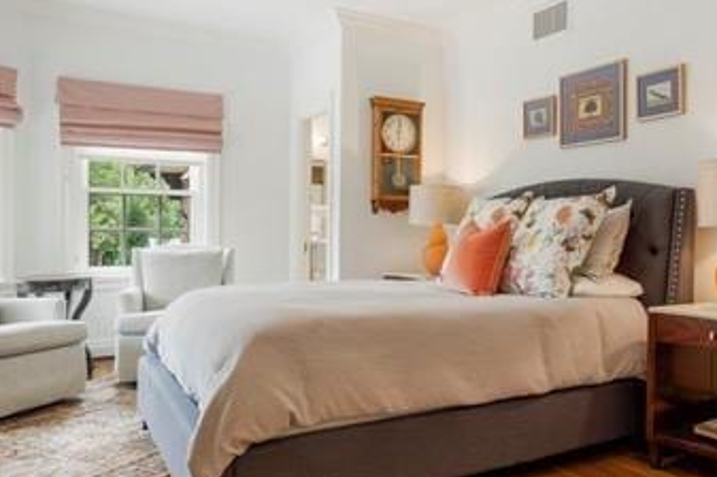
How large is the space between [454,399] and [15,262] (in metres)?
3.80

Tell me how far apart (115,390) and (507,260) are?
2656mm

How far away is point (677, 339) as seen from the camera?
255cm

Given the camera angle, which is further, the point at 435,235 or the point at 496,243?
the point at 435,235

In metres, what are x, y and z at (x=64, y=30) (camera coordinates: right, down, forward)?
(-2.15, -1.56, 5.18)

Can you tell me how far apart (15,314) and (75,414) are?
892 millimetres

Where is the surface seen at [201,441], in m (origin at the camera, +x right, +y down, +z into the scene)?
(-0.46, 0.62, 2.06)

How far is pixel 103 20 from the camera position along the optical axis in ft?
17.2

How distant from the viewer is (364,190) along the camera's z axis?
15.7 ft

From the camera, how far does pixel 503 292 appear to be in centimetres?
308

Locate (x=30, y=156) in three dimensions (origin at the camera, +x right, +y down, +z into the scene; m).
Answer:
(-2.33, -0.60, 5.09)

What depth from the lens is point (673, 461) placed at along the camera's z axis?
8.89 feet

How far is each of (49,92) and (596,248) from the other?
4.18m

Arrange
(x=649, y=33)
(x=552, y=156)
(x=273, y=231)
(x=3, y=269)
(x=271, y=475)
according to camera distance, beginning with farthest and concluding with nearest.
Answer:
(x=273, y=231), (x=3, y=269), (x=552, y=156), (x=649, y=33), (x=271, y=475)

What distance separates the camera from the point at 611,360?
2759mm

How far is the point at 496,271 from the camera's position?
3.07 metres

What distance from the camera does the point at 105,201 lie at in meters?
5.43

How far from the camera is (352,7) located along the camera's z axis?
462 centimetres

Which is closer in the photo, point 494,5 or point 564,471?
point 564,471

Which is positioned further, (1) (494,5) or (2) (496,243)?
(1) (494,5)

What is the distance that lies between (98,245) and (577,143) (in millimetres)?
3789

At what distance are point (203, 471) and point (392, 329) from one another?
0.76 m

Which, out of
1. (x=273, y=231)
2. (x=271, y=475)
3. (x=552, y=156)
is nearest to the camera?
(x=271, y=475)
